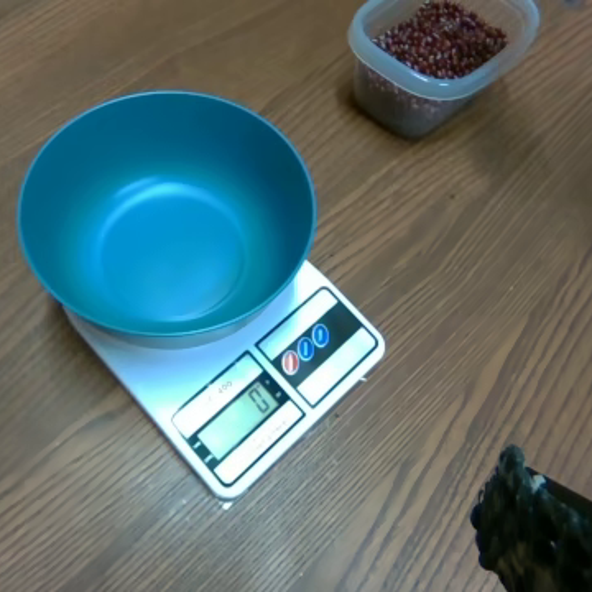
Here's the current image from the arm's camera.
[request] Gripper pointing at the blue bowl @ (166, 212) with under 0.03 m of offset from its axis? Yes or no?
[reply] No
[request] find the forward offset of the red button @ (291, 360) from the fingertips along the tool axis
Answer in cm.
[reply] Approx. 22.6 cm
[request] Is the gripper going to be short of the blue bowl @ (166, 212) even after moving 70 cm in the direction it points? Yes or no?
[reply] No
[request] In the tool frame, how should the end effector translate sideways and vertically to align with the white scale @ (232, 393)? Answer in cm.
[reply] Left 0.3 cm, then down 13.1 cm
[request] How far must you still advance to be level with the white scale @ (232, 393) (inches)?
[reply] Approx. 8.1 in
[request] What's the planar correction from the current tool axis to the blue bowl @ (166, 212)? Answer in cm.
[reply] Left 4.9 cm, then down 3.9 cm
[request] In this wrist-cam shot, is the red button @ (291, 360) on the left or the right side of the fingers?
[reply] Right
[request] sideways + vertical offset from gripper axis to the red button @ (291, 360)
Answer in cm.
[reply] Right 3.6 cm, then down 12.0 cm
